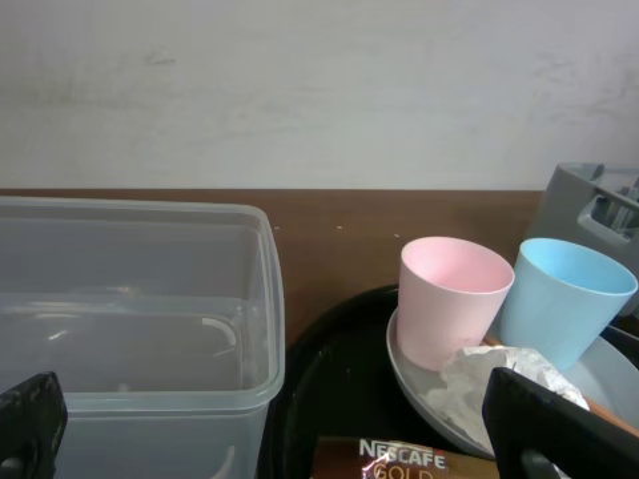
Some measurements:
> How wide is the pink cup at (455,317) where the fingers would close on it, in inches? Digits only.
2.7
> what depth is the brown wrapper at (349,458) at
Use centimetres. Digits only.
25.6
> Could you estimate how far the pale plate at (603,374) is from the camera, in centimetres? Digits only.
33.4
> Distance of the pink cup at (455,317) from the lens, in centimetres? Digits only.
29.8
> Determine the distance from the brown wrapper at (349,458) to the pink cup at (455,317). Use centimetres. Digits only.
11.9
